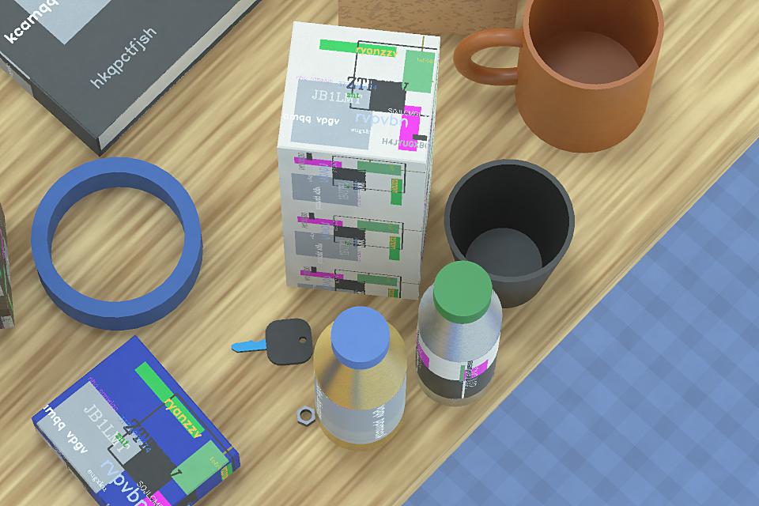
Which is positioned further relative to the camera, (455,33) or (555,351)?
(555,351)

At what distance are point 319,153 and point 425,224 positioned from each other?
7.74 inches

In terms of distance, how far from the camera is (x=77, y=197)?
175.2cm

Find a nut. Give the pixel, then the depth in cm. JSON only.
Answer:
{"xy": [303, 410], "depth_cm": 171.4}

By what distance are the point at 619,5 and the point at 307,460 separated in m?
0.307

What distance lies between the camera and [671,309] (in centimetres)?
248.6

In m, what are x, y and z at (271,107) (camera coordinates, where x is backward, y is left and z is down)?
(-1.776, 0.061, -0.083)

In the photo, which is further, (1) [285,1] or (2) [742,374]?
(2) [742,374]

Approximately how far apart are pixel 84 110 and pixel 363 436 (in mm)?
245

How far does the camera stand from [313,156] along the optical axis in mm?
1543

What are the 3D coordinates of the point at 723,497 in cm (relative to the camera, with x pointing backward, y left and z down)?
(-243.6, -26.9, 19.1)

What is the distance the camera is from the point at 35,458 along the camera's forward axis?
1708mm

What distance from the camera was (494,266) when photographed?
1742 millimetres

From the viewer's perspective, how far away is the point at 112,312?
5.611 feet

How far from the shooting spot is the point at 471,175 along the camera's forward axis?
5.515ft

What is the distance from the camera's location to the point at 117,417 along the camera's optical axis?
1687 mm

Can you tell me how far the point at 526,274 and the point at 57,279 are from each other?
0.853 ft

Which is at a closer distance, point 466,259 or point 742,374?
point 466,259
